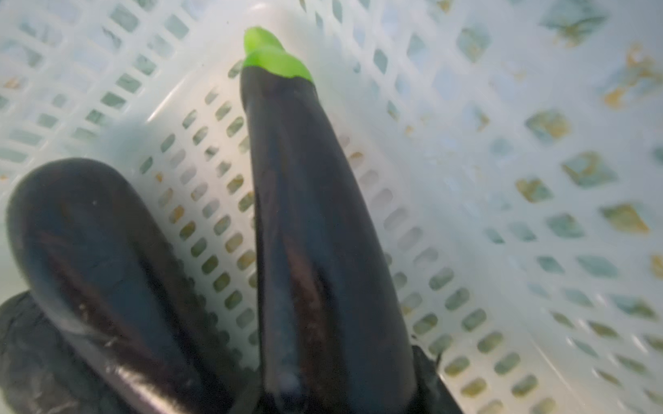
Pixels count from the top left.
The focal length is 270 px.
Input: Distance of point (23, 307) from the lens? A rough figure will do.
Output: Point (23, 307) sits about 11 centimetres away.
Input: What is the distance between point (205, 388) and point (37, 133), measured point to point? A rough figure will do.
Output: 11 centimetres or so.
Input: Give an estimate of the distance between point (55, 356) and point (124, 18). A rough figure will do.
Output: Around 12 centimetres.
